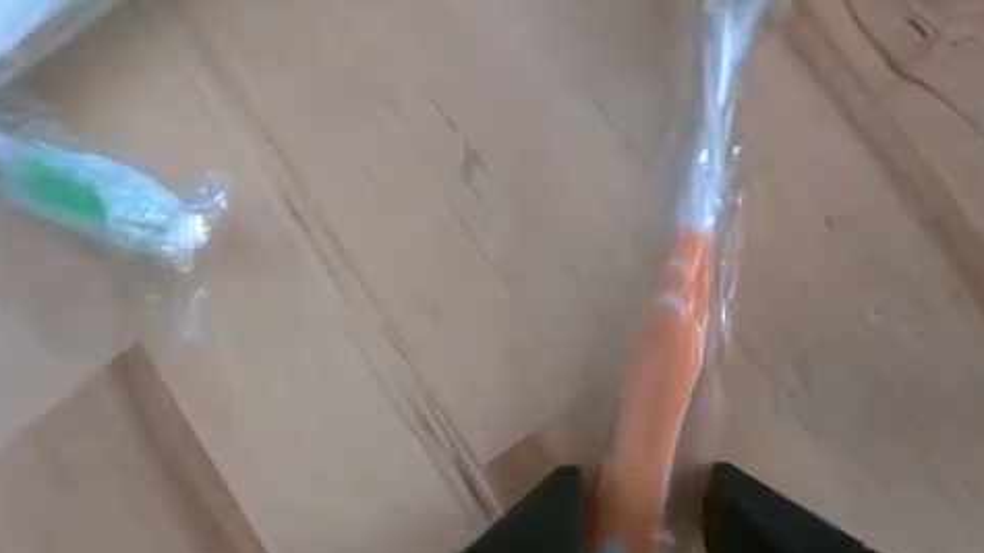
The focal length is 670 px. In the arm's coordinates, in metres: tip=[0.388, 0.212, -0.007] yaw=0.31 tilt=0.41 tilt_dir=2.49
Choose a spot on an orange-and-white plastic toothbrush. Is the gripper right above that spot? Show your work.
Orange-and-white plastic toothbrush: pixel (628, 531)
Spot straight below the gripper: (653, 485)
Error right in the image ≈ -0.002 m
Error up in the image ≈ -0.005 m
Image right, in the arm's axes = (cos(yaw), sin(yaw)) = (cos(0.31), sin(0.31)) = (0.952, 0.305)
Image up, in the arm's axes = (-sin(yaw), cos(yaw)) = (-0.305, 0.952)
Move = error right × image right + error up × image up = -0.002 × (0.952, 0.305) + (-0.005) × (-0.305, 0.952) = (0.000, -0.005) m
Target = tip + move = (0.388, 0.212) + (0.000, -0.005) = (0.388, 0.207) m
Length of the move = √(0.000² + (-0.005)²) = 0.005 m
Lined up (within 0.02 m)? 0.005 < 0.02, so yes
